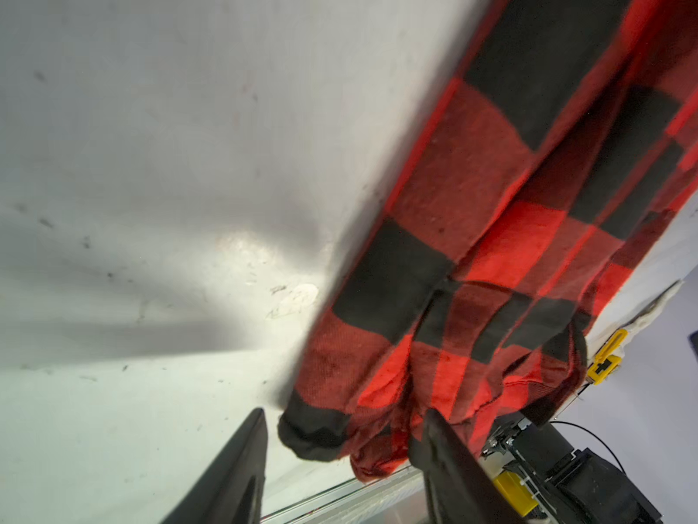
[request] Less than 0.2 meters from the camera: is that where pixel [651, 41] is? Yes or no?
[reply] yes
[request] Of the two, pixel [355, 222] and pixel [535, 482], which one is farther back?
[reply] pixel [535, 482]
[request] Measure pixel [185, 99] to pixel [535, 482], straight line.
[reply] 0.54 meters
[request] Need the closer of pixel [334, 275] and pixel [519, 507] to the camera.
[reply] pixel [334, 275]
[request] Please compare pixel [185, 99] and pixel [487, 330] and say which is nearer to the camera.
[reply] pixel [185, 99]
